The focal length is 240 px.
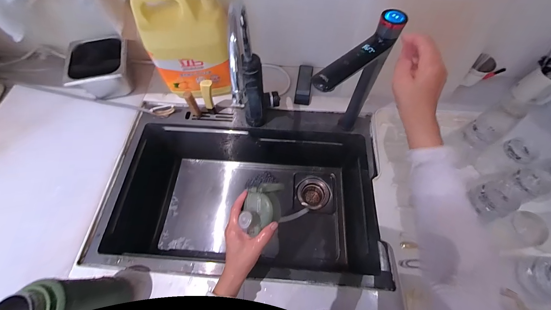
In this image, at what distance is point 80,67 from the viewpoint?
642 mm

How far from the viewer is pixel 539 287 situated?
1.256 ft

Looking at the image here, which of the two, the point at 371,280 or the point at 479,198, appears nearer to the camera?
the point at 479,198

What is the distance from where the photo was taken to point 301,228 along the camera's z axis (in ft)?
2.457

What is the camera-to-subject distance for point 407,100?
1.073 ft

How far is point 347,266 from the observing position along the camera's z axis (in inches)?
27.32

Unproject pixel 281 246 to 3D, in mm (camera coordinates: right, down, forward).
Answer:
(19, 284, 738)

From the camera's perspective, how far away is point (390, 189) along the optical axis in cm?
57.6

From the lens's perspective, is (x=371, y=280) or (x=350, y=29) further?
(x=350, y=29)

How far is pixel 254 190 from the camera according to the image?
41.0cm

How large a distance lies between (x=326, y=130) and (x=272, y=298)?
43.9cm

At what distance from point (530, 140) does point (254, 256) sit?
89.6 centimetres

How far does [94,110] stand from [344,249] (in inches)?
39.18

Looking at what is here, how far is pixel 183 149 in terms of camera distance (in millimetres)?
839

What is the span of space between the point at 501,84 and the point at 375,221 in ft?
2.153

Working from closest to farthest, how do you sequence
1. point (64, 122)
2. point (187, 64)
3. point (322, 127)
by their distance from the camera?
point (187, 64) → point (322, 127) → point (64, 122)

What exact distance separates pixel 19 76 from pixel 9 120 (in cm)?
17.2

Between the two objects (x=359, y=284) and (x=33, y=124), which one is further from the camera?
(x=33, y=124)

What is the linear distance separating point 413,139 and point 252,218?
0.892 ft

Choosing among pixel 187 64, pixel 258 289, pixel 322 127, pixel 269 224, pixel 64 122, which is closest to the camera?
pixel 269 224

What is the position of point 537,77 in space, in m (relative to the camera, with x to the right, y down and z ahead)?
(0.723, -0.214, 0.653)

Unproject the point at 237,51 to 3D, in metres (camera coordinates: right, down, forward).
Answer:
(-0.052, -0.144, 0.328)

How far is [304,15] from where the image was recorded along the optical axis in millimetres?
682
